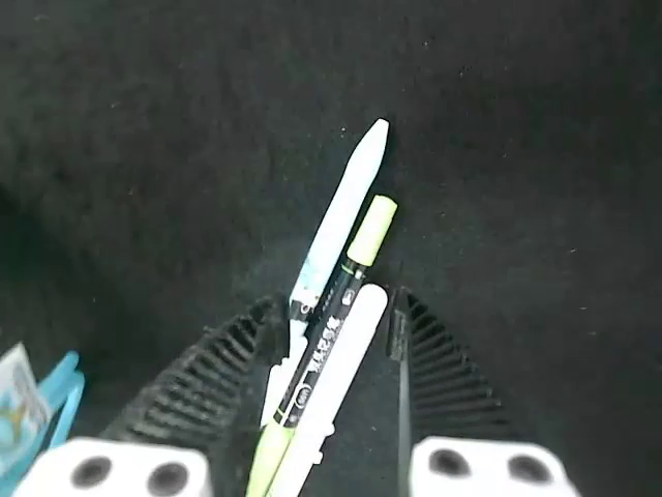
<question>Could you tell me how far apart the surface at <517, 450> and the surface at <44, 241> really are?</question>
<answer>20.3 cm</answer>
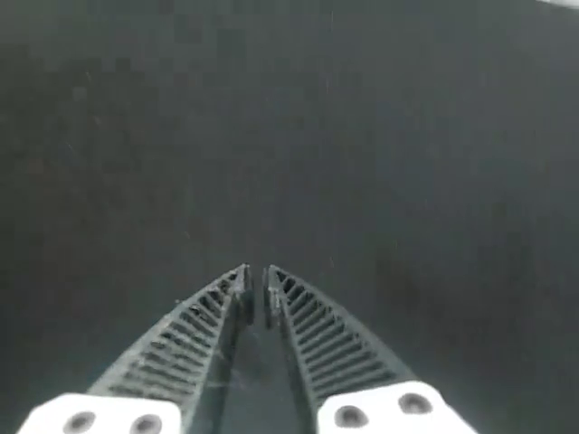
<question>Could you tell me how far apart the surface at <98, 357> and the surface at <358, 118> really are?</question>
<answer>22.6 cm</answer>
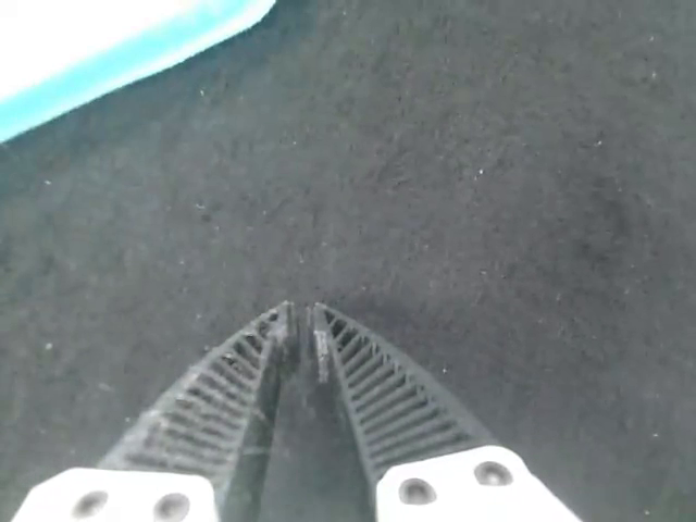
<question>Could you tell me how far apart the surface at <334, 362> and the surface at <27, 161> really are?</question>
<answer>10.9 cm</answer>
